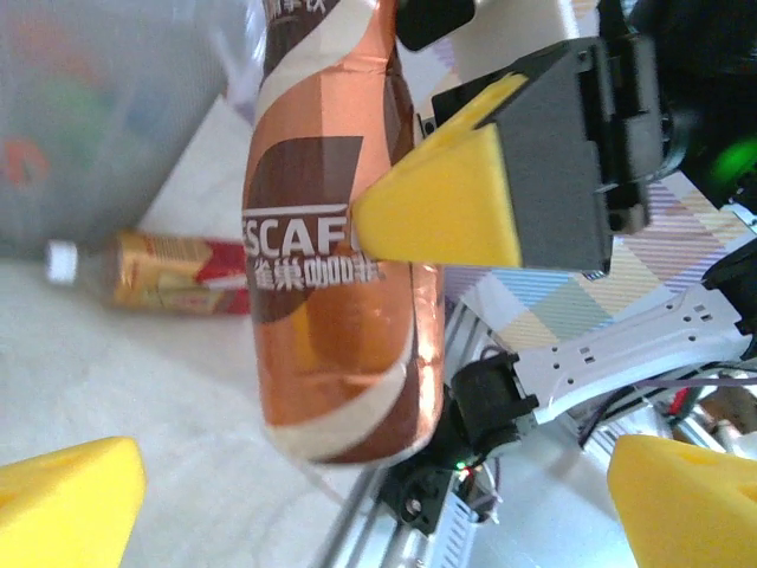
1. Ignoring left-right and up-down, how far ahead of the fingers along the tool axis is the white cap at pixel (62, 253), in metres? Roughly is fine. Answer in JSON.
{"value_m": 0.26}
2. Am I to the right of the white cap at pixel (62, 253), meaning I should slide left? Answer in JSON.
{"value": true}
